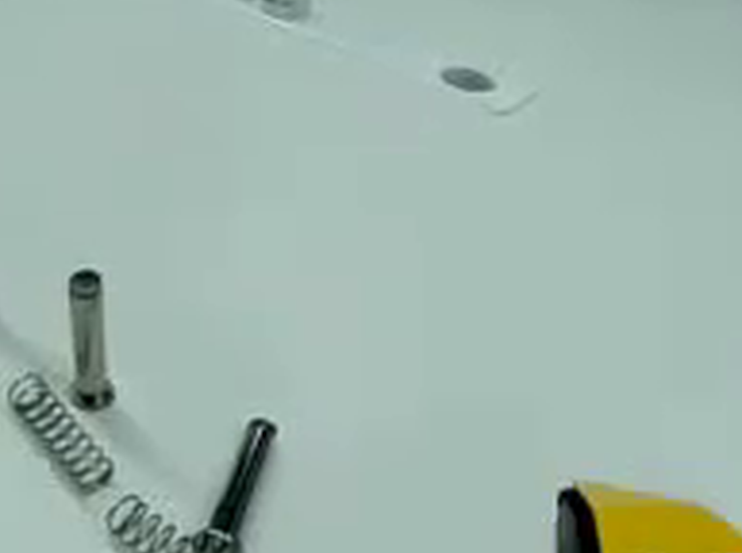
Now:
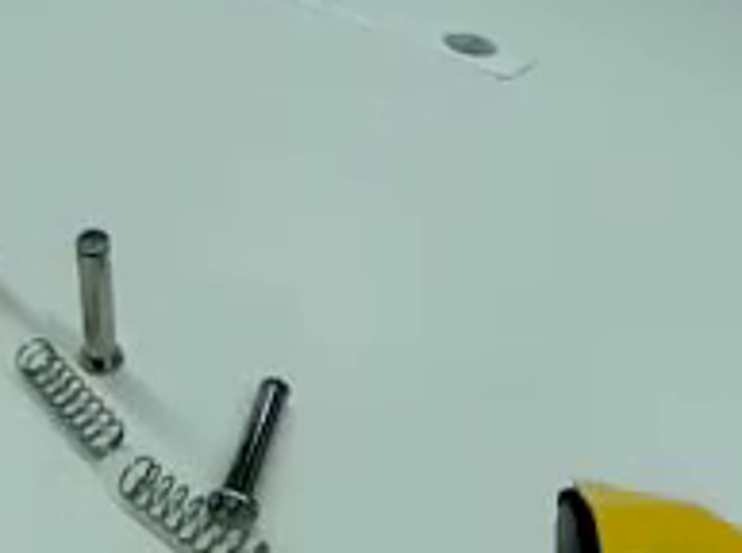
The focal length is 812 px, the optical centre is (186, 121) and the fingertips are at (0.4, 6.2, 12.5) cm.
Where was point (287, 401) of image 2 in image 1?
[274, 441]
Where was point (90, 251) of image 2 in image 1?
[83, 291]
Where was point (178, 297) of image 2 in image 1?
[170, 330]
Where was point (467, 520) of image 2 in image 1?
out of view
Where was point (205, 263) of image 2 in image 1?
[197, 295]
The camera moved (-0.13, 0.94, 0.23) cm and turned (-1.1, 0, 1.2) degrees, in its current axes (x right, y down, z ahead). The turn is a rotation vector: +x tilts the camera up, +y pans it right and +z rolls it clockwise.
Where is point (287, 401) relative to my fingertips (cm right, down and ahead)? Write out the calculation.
In image 1: (274, 441)
Lens distortion: too large to triangulate
Depth: about 27.9 cm
Right of the camera: about 3.6 cm
Down from the camera: about 10.1 cm
Offset = (right, down, depth) - fingertips = (3.6, 10.1, 27.9) - (0.4, 6.2, 12.5) = (3.2, 3.9, 15.4) cm
If I closed now, would that point be between the fingertips? no
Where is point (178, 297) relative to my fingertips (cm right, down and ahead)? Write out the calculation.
In image 1: (170, 330)
Lens distortion: too large to triangulate
Depth: about 33.0 cm
Right of the camera = (x - centre x) * depth / focal length = (178 - 186) * 33.0 / 812 = -0.3 cm
Down from the camera = (y - centre y) * depth / focal length = (297 - 121) * 33.0 / 812 = 7.2 cm
Offset = (right, down, depth) - fingertips = (-0.3, 7.2, 33.0) - (0.4, 6.2, 12.5) = (-0.7, 1.0, 20.5) cm
If I closed now, would that point be between the fingertips? no
